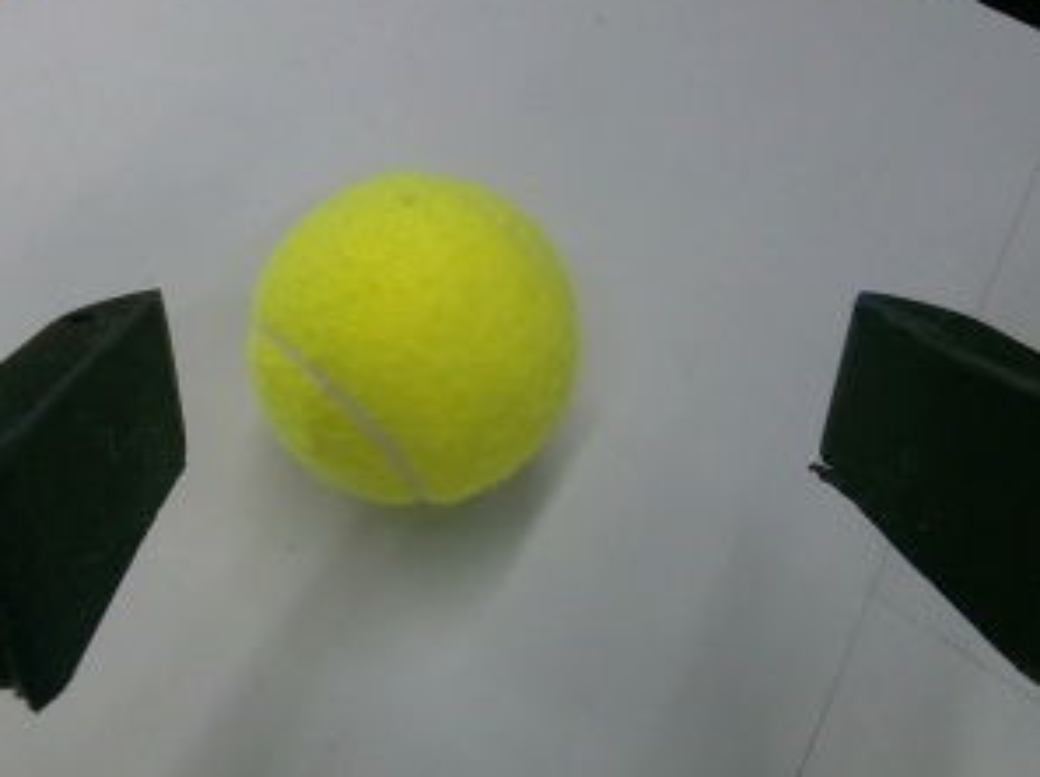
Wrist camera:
The yellow-green tennis ball — how wide is it in reality?
6.1 centimeters

How far from the camera would you say the yellow-green tennis ball is?
The yellow-green tennis ball sits about 12.7 centimeters away.

